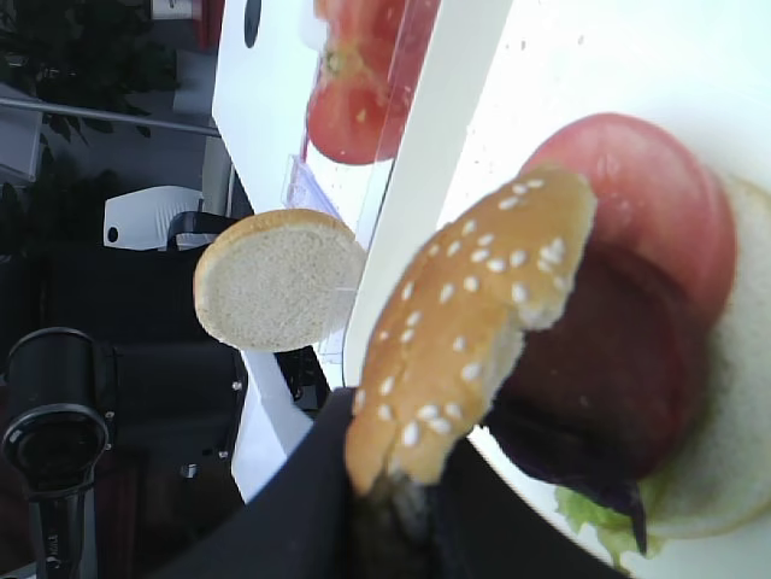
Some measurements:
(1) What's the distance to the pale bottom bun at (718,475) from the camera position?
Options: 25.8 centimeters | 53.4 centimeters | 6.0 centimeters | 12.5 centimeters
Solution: 12.5 centimeters
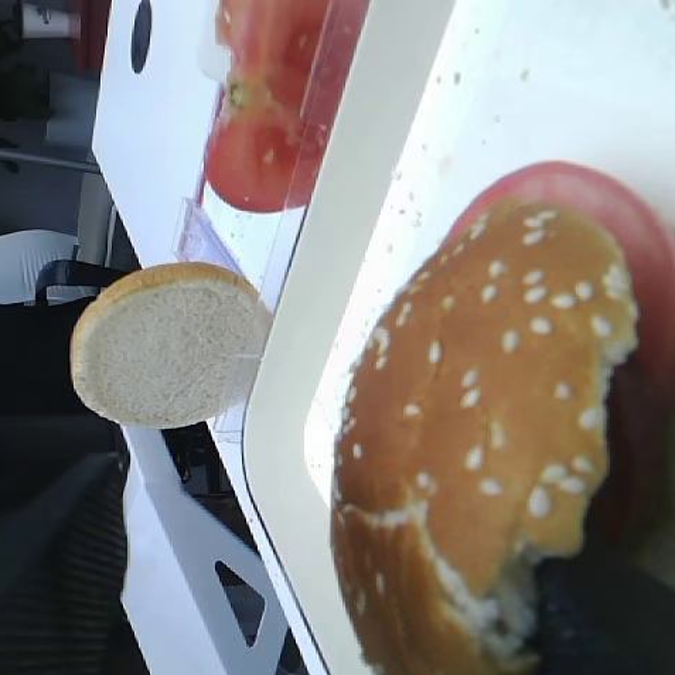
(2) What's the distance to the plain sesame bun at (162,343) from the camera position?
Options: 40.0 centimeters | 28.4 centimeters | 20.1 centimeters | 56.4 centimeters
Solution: 28.4 centimeters
